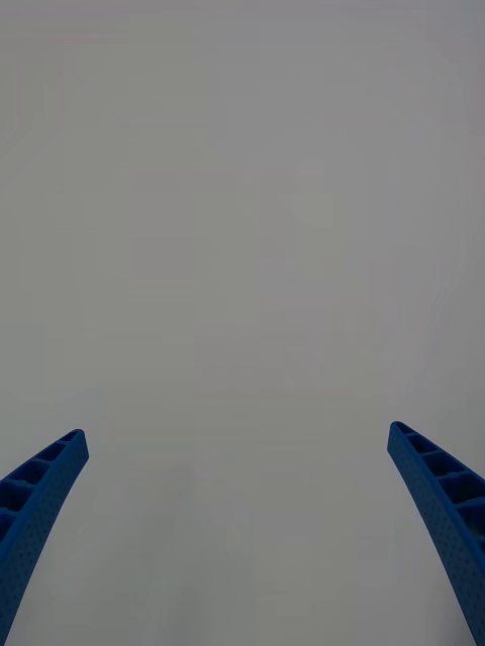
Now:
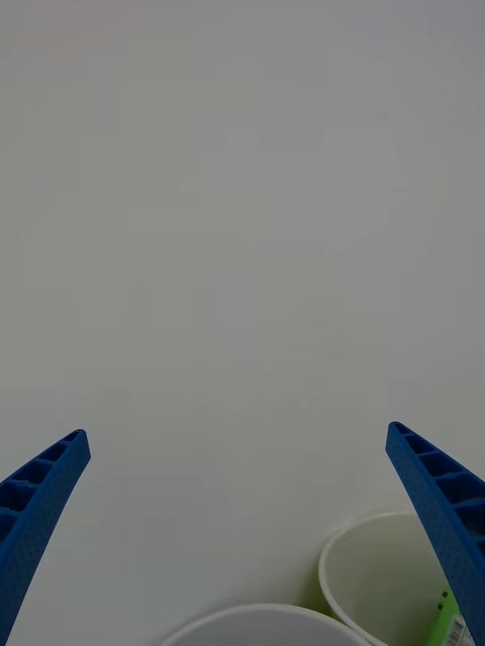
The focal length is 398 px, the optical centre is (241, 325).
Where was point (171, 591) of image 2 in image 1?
out of view
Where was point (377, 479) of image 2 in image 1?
out of view
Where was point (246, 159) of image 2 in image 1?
out of view
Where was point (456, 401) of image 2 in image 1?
[362, 520]
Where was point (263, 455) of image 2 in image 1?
out of view
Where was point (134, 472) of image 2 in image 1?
out of view
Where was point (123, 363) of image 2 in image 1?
out of view
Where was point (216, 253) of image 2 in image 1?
out of view
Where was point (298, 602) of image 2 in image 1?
out of view
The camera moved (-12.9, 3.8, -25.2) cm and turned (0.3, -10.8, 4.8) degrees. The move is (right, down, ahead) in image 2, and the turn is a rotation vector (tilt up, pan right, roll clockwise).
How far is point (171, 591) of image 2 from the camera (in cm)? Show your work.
In image 1: out of view, so can't triangulate
Depth by eye ≈ 32.5 cm
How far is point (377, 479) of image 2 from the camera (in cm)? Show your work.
In image 1: out of view, so can't triangulate
Depth by eye ≈ 45.2 cm
